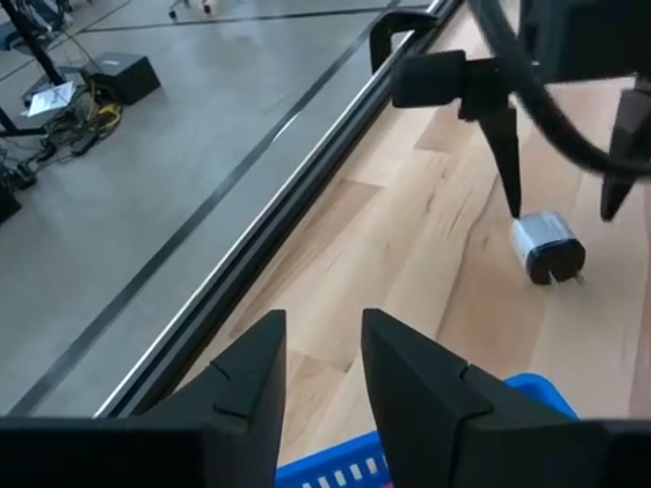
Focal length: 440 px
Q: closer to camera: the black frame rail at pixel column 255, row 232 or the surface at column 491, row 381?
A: The surface at column 491, row 381 is nearer.
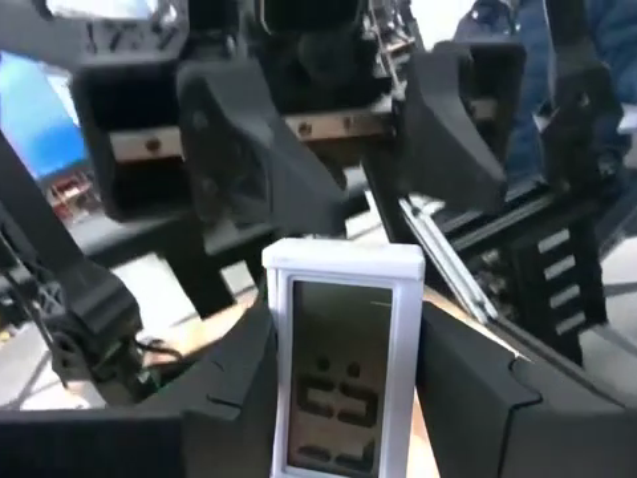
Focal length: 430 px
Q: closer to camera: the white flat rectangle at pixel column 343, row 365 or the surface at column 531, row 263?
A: The white flat rectangle at pixel column 343, row 365 is nearer.
